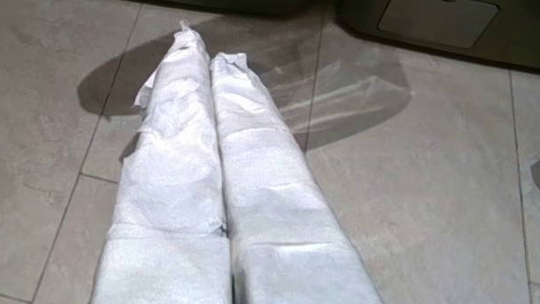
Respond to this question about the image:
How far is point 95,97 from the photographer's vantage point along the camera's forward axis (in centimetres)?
101.7

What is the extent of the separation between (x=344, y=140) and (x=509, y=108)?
313 mm

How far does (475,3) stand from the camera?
1034 millimetres

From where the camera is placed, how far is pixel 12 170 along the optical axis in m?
0.922

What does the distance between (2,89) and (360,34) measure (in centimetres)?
68.9

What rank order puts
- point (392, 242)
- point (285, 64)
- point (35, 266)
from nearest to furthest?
point (35, 266) < point (392, 242) < point (285, 64)

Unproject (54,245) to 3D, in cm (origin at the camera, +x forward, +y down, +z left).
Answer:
(87.6, 14.7, 33.2)

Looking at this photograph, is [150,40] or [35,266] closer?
[35,266]

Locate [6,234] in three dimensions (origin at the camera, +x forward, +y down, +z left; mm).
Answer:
(870, 131, 408)

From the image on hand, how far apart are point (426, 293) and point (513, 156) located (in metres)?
0.304

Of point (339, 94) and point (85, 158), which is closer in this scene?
point (85, 158)

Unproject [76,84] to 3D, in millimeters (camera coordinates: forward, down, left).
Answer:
(1024, -121, 352)

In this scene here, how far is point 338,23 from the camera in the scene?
3.878 ft

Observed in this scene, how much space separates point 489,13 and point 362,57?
0.221 meters

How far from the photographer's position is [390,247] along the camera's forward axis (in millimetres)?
967

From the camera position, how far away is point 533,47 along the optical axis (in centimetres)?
111.0

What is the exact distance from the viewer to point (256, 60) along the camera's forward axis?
1105 millimetres

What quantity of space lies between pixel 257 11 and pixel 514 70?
19.16 inches

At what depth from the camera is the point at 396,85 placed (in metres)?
1.127

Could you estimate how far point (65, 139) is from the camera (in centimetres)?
96.6

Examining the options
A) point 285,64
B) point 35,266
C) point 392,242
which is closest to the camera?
point 35,266

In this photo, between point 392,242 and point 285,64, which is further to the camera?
point 285,64

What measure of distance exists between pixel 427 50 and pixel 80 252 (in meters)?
0.740
